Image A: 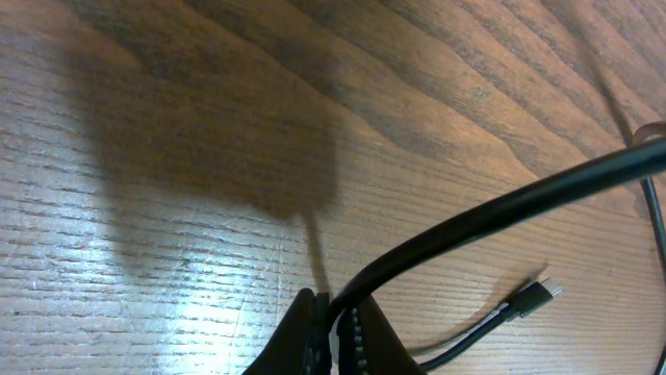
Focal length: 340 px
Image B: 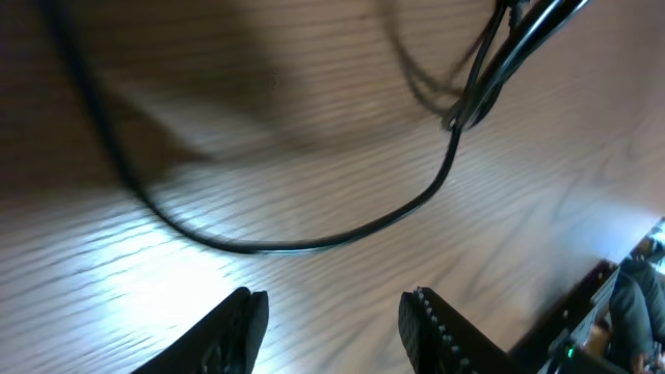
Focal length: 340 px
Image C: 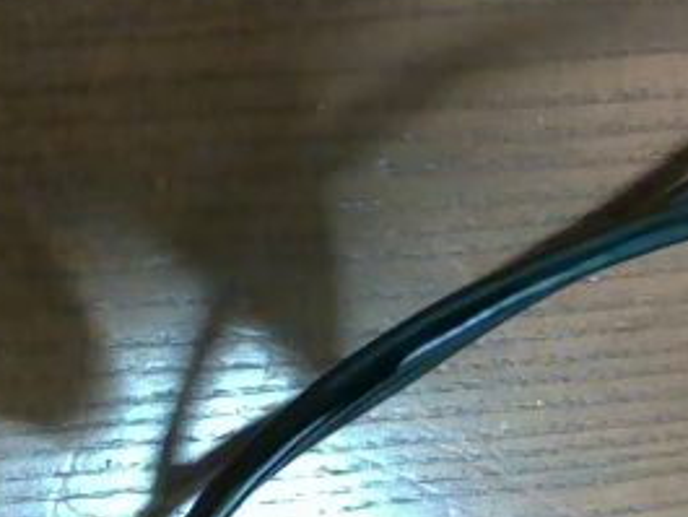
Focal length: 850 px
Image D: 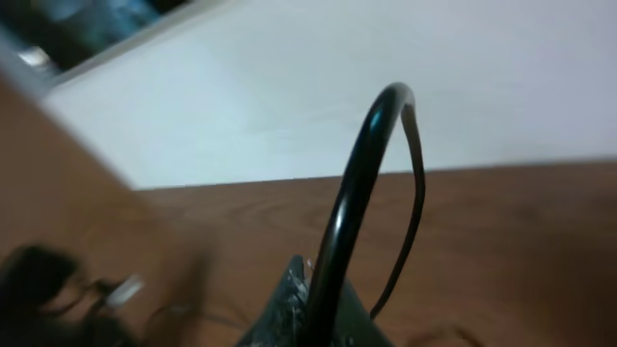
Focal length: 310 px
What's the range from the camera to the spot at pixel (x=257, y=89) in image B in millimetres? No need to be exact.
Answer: It's 121 mm away.
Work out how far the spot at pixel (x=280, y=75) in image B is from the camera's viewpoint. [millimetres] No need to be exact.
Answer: Somewhere near 124 mm.
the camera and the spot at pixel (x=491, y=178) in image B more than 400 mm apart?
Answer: Nope.
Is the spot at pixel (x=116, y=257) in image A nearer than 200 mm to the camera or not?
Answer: Yep.
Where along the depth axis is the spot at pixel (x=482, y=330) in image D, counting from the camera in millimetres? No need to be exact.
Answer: It's 336 mm away.
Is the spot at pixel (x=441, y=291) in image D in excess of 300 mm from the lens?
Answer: Yep.
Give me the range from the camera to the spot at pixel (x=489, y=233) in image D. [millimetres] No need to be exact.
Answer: 410 mm or so.
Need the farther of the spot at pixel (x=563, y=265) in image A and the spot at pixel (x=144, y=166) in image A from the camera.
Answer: Probably the spot at pixel (x=563, y=265) in image A.
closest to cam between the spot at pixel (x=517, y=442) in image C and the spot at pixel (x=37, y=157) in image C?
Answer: the spot at pixel (x=37, y=157) in image C
